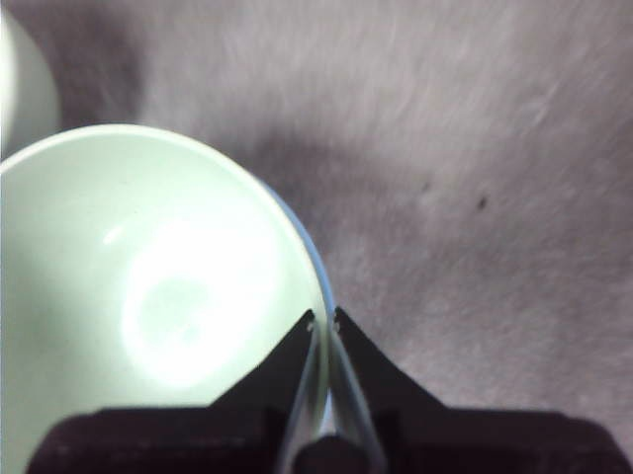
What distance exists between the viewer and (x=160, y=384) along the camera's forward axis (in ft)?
0.556

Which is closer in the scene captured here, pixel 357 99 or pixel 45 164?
pixel 45 164

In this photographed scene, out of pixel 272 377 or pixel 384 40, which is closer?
pixel 272 377

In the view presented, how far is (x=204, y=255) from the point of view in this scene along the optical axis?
17.0cm

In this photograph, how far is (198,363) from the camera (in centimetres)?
17.0

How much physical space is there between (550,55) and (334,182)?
10.5cm

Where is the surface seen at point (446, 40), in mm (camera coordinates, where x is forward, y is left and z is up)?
(198, -54, 86)

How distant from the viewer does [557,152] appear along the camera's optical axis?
18.3 centimetres

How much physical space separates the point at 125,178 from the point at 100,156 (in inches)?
0.50

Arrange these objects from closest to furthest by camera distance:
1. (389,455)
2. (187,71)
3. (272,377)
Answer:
(389,455) → (272,377) → (187,71)

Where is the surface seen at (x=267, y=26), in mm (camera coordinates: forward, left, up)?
(217, 28, 102)

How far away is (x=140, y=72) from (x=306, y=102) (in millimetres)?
89

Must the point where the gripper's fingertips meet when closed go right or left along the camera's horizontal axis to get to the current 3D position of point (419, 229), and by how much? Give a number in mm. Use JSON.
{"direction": "right", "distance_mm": 41}

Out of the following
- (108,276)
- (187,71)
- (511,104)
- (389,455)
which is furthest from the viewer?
(187,71)

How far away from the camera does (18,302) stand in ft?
0.491

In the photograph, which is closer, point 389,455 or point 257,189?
point 389,455

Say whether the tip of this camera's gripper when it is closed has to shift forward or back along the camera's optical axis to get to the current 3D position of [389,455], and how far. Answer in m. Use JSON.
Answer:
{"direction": "back", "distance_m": 0.067}

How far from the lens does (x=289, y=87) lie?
0.692ft

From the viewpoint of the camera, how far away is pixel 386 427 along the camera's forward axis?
0.067 meters

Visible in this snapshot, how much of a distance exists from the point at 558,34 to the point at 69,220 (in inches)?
8.08

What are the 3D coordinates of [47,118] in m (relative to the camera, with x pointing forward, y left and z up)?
(0.210, 0.130, 0.055)

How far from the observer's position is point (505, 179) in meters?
0.186

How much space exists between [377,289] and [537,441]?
0.451 feet

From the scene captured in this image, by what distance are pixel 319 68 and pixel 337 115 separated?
0.97 inches

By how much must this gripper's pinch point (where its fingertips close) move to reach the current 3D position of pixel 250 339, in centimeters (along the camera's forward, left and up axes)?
(3.2, 2.7, -1.3)

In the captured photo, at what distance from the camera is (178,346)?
17.2 cm

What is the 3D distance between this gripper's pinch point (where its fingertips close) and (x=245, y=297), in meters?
0.045
